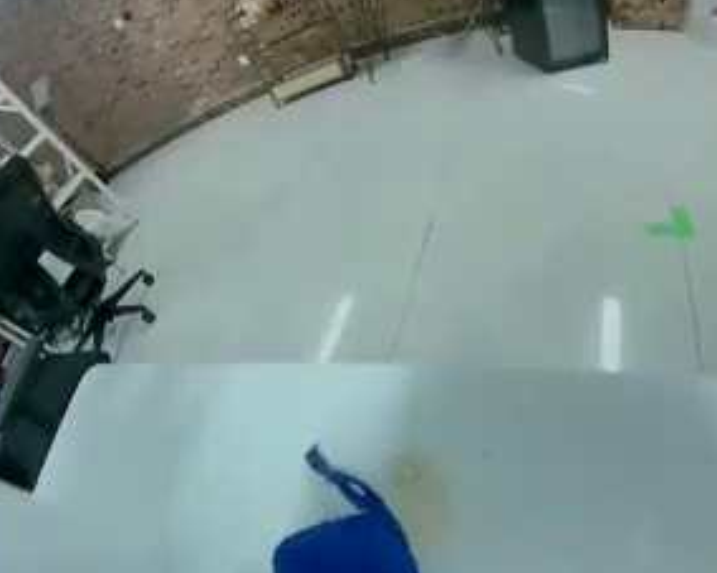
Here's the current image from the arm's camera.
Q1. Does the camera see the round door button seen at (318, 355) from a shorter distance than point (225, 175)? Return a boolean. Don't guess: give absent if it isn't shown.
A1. absent

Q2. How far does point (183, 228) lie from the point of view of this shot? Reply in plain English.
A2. 2.41 m.

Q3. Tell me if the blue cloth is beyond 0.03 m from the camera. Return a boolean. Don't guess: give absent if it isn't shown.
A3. True

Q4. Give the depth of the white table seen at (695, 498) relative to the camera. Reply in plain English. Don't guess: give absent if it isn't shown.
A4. Roughly 0.08 m from the viewpoint.

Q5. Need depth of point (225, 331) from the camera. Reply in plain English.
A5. Roughly 1.51 m from the viewpoint.

